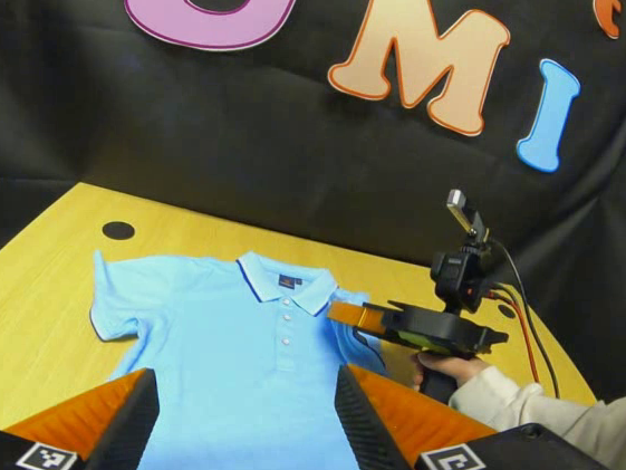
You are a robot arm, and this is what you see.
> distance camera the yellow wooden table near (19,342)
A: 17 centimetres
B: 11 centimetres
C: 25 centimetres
C
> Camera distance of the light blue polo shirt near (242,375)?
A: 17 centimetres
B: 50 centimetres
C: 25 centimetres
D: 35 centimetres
D
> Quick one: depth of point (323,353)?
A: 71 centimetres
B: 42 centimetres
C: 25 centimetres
B
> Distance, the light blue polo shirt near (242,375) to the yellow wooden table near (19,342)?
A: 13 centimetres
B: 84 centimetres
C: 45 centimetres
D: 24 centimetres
D
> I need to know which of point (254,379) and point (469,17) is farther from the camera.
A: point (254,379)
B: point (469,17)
B
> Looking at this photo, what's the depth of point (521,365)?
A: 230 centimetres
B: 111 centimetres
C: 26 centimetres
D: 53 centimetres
D
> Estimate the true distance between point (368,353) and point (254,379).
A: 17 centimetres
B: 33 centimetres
A
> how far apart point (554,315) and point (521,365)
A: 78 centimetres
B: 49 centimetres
B
